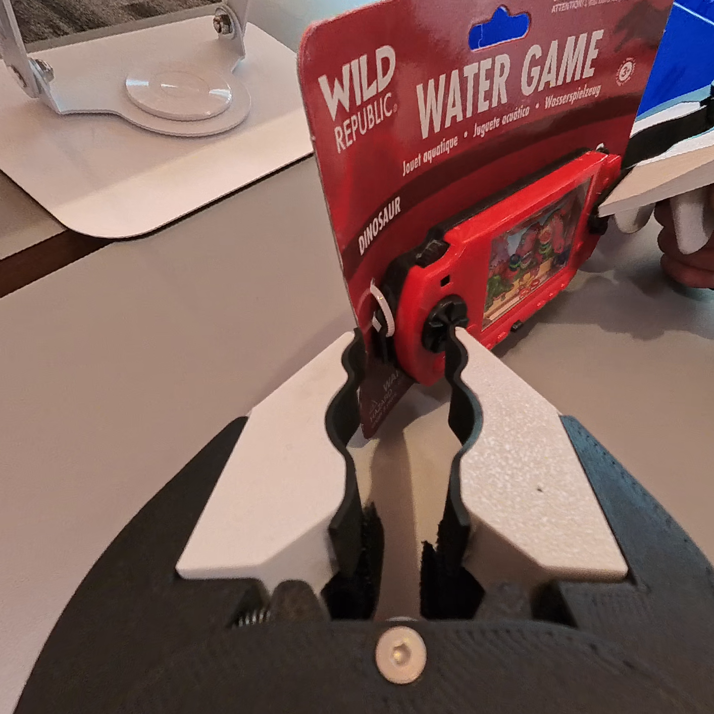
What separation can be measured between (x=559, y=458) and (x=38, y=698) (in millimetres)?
85

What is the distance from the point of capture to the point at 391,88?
10.5 centimetres

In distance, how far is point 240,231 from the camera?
0.809 ft

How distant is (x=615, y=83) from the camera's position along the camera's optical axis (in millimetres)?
164

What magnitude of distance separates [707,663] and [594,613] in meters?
0.01

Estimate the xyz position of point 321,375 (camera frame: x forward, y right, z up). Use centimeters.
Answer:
(10.8, -0.8, -0.5)

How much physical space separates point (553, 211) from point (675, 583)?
0.484 feet

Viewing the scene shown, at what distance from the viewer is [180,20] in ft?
1.15

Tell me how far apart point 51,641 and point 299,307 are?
177 mm

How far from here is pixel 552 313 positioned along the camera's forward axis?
243 mm

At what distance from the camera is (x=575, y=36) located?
0.14m

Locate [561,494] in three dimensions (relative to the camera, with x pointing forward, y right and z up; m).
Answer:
(0.069, 0.038, -0.025)

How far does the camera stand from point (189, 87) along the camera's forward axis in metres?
0.29

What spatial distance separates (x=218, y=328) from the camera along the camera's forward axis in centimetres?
21.1

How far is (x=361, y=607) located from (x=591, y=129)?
223mm

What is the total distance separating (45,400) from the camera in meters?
0.18

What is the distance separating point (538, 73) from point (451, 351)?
0.11 meters

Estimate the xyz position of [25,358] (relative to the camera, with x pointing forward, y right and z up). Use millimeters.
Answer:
(193, -138, -2)
